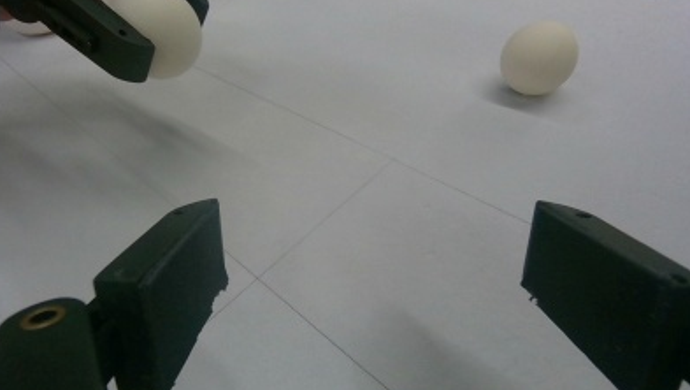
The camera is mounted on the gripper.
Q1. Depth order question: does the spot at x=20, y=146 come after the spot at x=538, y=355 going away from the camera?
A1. Yes.

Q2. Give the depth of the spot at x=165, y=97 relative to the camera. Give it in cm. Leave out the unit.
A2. 25.9

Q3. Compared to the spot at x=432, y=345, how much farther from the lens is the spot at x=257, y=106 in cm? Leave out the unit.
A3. 11.4

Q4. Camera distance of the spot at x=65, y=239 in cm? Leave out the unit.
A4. 17.4

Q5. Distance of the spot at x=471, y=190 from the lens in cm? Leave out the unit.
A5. 18.1

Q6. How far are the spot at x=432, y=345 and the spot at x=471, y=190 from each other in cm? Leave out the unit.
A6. 7.9

